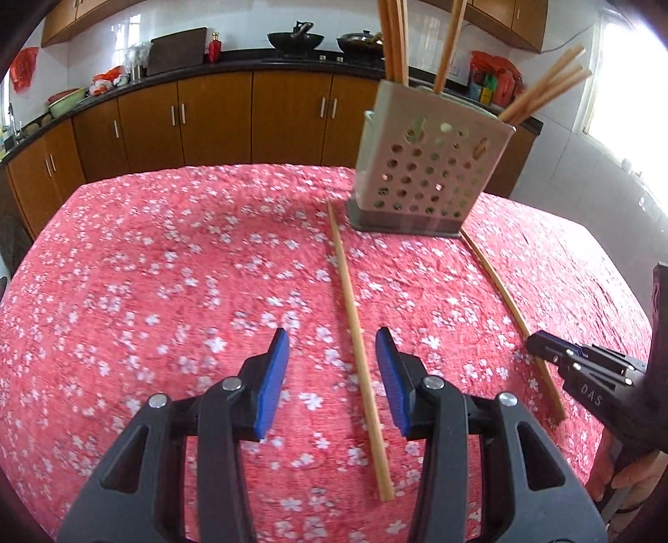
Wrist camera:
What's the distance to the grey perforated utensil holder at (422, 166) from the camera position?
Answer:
20.3 centimetres
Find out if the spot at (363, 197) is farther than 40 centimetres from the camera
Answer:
nope
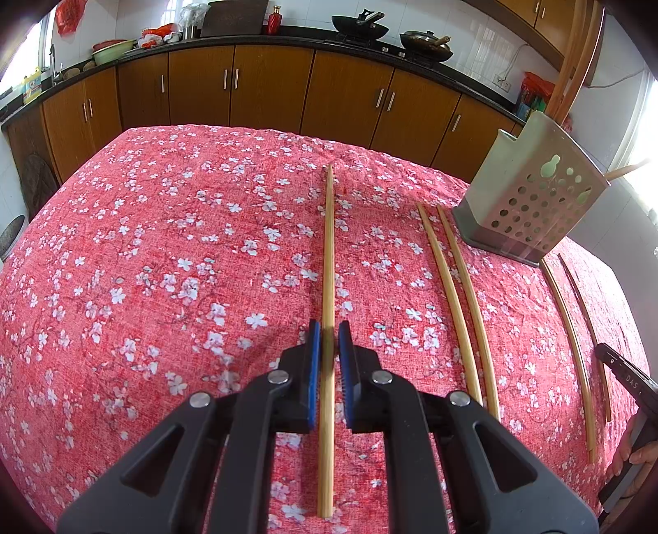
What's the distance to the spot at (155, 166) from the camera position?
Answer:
19.7 centimetres
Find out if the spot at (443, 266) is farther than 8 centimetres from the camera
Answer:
yep
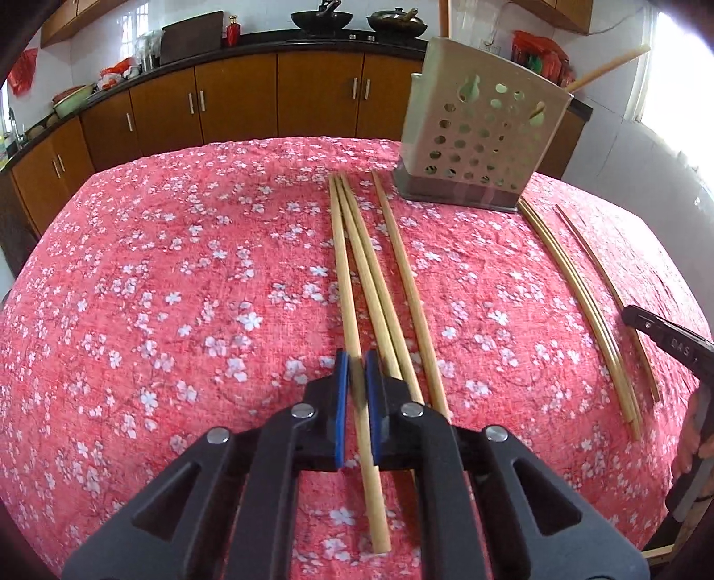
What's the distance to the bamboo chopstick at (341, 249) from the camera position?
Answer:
17.6 centimetres
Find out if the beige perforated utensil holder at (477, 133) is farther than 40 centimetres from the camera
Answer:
nope
